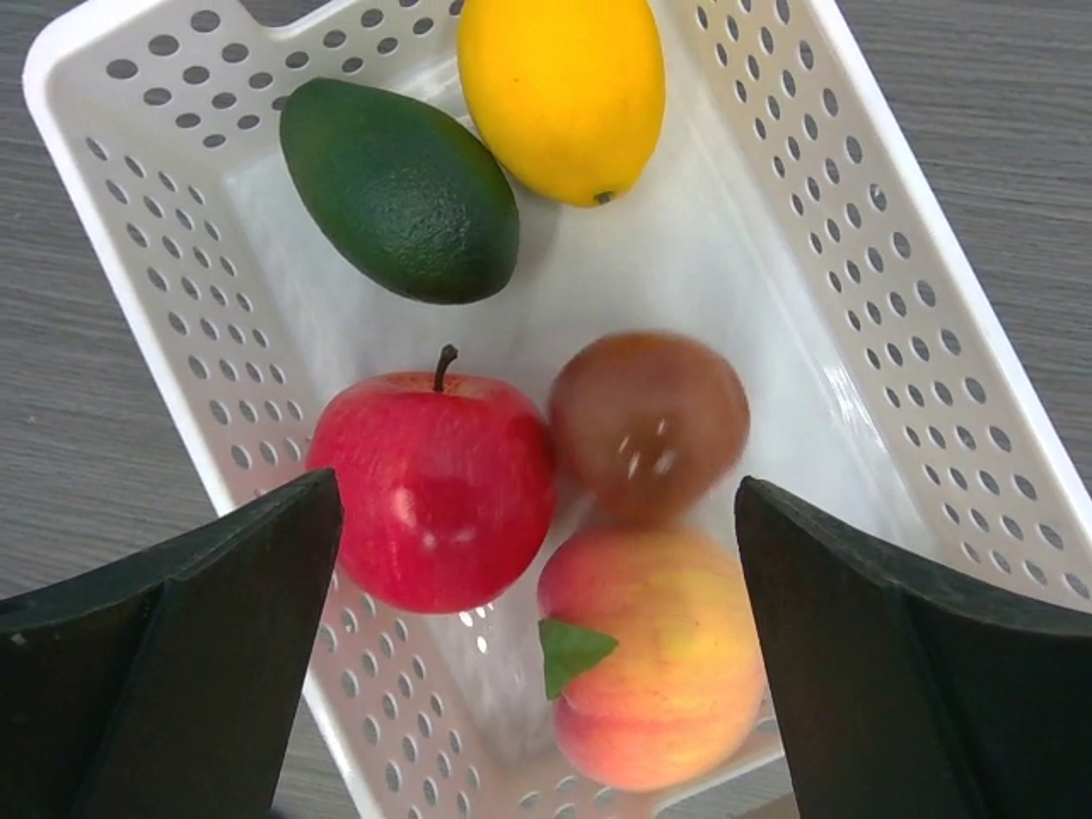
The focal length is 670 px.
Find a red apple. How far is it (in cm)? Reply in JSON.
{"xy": [441, 459], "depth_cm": 18.7}
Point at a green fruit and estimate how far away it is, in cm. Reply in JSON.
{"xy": [396, 183], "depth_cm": 20.6}
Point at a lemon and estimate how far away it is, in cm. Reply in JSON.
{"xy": [563, 75], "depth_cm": 19.8}
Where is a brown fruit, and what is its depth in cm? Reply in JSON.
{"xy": [650, 413], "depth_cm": 18.7}
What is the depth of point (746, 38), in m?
0.208
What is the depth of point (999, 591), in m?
0.086
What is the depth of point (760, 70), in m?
0.210
